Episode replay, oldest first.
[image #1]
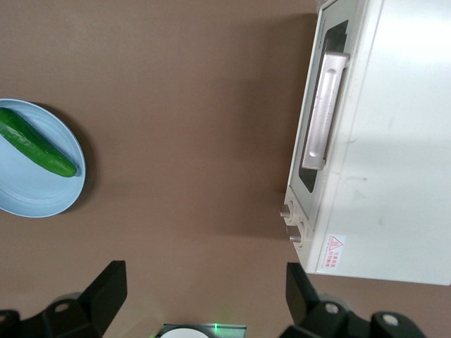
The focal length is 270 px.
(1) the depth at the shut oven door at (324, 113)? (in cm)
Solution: I'd estimate 30.6 cm.
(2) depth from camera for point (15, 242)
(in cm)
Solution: It's roughly 56.6 cm from the lens.
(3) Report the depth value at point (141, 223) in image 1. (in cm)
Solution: 55.7 cm, roughly.
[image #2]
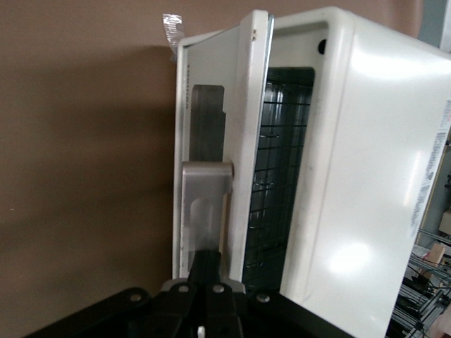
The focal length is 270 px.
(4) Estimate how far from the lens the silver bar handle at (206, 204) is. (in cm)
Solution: Around 14.0 cm.
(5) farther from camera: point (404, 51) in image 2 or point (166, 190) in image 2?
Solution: Point (166, 190) in image 2 is deeper.
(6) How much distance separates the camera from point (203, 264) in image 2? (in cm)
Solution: Roughly 13.0 cm from the viewpoint.
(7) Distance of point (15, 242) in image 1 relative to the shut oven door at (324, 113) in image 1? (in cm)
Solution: roughly 65.1 cm
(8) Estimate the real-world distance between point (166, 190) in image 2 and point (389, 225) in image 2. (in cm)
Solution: About 23.7 cm, straight-line.
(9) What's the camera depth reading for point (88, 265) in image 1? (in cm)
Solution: I'd estimate 58.8 cm.
